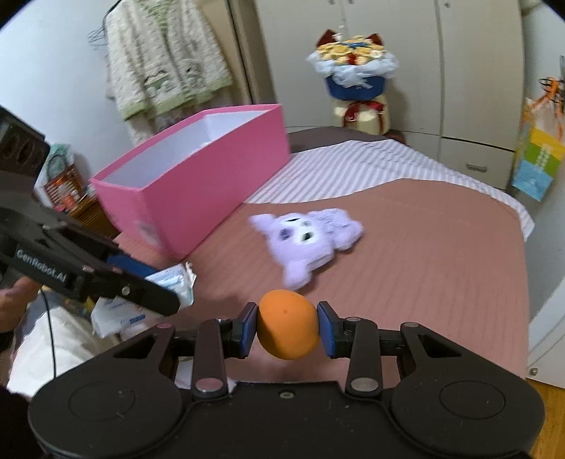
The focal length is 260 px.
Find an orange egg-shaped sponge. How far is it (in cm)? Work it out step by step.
Pixel: (287, 319)
Opposite edges: (287, 290), (287, 359)
Span in the image = 359 − 290 = 69 px
True span ≈ 3.6 cm
Distance from the camera = focal length × true span / span in the image = 260 × 3.6 / 69 = 13.6 cm
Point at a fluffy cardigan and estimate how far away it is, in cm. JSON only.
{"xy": [167, 63], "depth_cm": 84.0}
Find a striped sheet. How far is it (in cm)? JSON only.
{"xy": [342, 169], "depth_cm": 41.1}
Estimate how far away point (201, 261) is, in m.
0.31
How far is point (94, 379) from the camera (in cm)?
4.8
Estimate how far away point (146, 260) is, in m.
0.33
